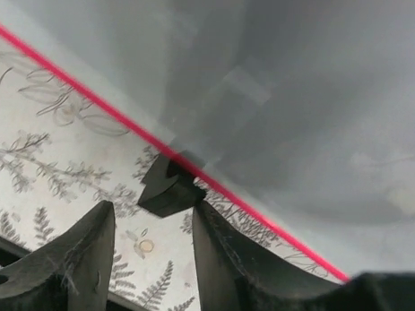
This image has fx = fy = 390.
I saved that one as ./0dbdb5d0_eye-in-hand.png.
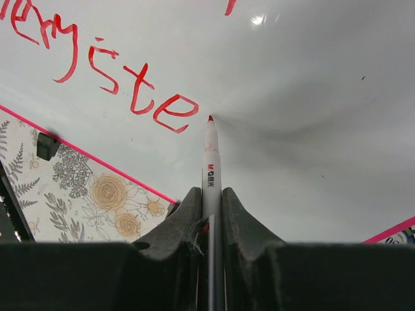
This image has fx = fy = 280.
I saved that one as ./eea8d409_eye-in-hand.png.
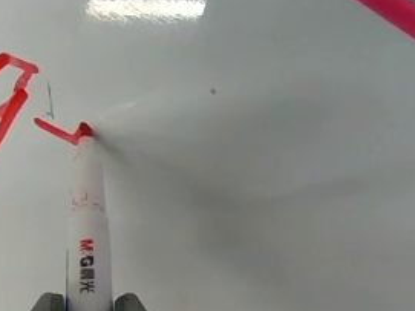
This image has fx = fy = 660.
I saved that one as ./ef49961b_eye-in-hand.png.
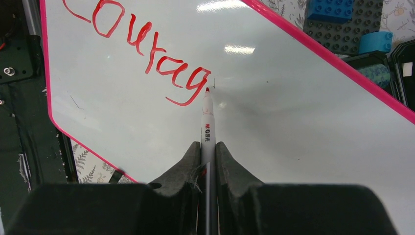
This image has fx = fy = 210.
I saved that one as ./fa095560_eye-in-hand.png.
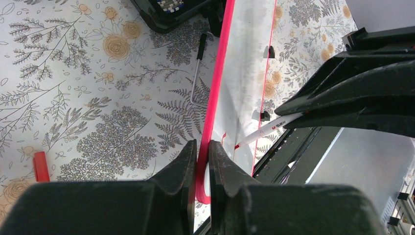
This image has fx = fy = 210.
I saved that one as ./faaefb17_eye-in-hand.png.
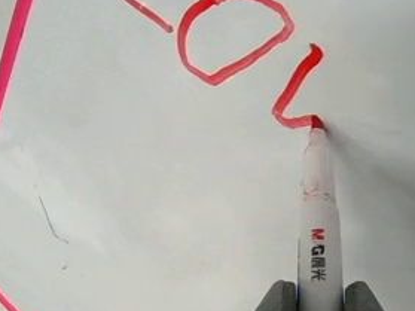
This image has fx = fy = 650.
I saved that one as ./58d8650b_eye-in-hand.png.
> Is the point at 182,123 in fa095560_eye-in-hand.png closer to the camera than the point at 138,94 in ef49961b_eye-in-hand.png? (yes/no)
no
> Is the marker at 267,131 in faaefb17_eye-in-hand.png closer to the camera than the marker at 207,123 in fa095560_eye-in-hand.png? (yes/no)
no
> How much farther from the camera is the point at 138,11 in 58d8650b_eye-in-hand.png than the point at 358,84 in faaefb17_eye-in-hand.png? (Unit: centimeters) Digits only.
5.5
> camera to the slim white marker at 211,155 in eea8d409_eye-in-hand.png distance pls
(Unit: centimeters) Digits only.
15.6
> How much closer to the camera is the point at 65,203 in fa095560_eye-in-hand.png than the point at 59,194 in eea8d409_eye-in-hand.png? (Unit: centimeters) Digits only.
29.0
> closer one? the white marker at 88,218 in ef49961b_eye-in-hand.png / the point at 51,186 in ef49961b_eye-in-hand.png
white marker at 88,218 in ef49961b_eye-in-hand.png
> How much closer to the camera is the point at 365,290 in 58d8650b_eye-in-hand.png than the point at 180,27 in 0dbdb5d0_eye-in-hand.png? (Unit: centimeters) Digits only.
2.4
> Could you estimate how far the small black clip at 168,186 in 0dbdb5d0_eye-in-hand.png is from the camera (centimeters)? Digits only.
16.0
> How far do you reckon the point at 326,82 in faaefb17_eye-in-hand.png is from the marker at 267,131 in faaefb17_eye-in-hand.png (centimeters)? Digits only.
7.2
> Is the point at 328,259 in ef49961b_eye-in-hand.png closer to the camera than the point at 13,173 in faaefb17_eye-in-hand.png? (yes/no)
yes
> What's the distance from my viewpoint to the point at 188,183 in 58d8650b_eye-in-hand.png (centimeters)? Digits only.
22.9
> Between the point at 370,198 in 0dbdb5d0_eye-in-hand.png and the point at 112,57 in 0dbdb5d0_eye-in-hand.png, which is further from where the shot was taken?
point at 370,198 in 0dbdb5d0_eye-in-hand.png
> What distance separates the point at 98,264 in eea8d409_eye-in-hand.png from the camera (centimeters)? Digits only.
3.3
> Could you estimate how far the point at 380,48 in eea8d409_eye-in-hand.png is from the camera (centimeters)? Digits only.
12.2
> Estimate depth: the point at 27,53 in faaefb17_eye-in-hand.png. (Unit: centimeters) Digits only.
28.2
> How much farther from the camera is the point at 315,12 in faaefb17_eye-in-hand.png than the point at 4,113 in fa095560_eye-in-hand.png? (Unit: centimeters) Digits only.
24.8
